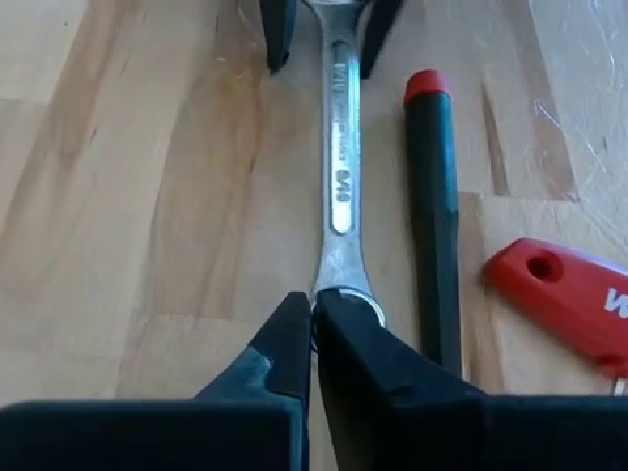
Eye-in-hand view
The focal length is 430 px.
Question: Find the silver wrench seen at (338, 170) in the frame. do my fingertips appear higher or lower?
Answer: lower

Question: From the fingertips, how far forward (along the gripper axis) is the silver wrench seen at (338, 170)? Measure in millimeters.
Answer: 28 mm

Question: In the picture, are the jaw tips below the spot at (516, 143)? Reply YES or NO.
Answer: YES

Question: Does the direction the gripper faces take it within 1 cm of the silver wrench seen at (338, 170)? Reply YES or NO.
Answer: NO

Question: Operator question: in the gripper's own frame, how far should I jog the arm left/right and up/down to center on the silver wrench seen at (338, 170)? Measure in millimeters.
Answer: 8 mm right and 30 mm up

